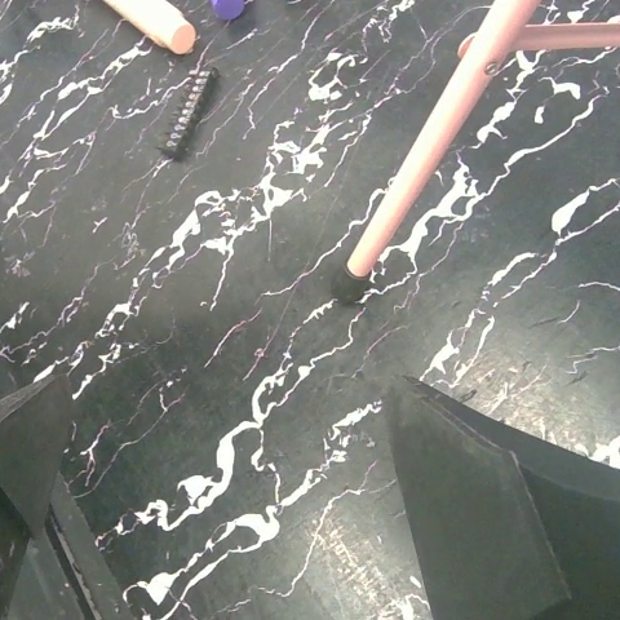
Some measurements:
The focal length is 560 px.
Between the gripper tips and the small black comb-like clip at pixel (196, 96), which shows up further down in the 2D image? the gripper tips
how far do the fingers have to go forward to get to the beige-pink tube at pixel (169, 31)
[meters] 0.374m
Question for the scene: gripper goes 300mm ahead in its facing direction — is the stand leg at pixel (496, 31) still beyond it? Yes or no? no
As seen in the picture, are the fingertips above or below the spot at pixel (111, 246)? below
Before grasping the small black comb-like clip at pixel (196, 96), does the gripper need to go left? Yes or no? yes
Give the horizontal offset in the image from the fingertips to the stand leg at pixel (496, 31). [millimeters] right by 94mm
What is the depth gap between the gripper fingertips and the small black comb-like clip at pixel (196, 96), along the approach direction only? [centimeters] 32.6cm
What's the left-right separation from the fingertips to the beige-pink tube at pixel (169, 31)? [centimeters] left by 4.3cm
